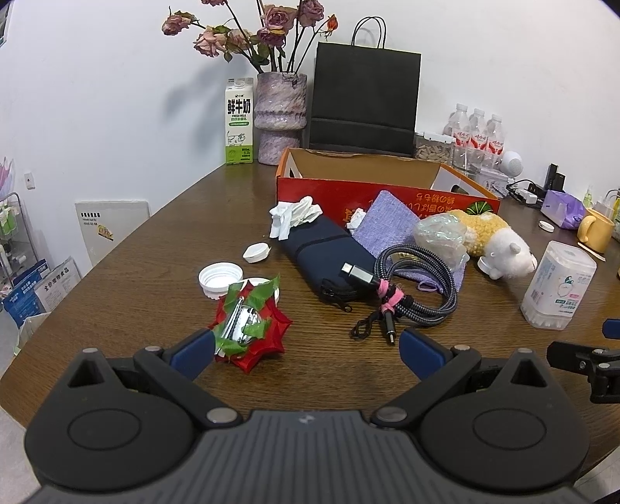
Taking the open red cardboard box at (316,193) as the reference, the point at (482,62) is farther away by 23.0 cm.
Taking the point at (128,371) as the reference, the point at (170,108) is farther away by 67.3 cm.
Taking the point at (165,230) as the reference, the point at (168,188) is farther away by 51.5 cm.
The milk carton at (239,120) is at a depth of 67.4 cm.
